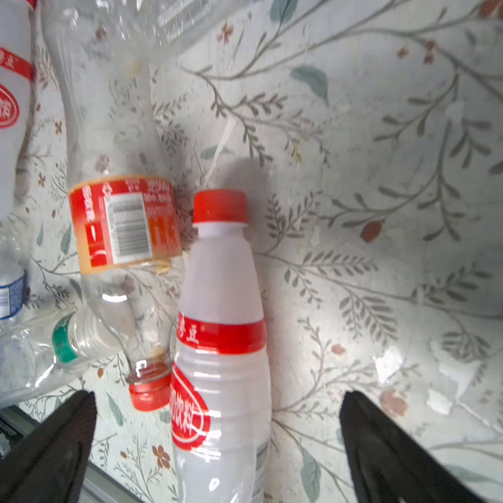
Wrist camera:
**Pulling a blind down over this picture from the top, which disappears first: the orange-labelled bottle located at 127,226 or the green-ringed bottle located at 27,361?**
the orange-labelled bottle

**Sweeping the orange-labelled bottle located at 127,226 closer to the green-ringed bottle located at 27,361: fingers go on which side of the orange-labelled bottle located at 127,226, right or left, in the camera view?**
right

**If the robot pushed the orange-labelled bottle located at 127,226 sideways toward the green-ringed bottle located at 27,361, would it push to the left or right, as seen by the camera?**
left

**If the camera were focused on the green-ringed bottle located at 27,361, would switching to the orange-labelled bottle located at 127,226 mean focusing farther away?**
no

